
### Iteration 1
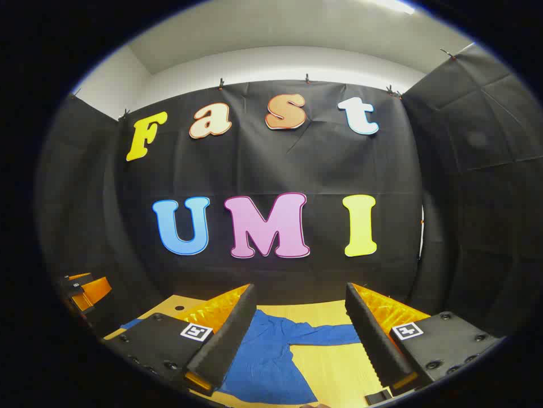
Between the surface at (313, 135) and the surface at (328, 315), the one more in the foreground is the surface at (328, 315).
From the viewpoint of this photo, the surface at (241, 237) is 802mm away.
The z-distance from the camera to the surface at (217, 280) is 819mm.
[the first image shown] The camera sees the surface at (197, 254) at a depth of 830mm.

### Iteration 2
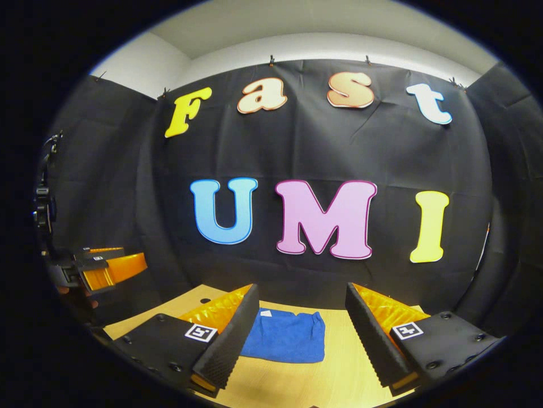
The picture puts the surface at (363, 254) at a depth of 567mm.
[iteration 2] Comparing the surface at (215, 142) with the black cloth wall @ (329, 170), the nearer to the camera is the black cloth wall @ (329, 170).
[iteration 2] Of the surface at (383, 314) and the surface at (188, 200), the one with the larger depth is the surface at (188, 200).
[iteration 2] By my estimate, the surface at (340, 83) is 620mm from the camera.
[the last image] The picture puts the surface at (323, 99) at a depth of 640mm.
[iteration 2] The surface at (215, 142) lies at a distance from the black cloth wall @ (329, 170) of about 530mm.
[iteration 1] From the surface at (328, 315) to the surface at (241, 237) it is 567mm.
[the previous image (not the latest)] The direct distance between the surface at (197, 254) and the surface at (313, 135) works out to 878mm.
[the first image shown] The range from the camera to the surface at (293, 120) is 842mm.
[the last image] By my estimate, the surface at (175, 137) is 832mm from the camera.
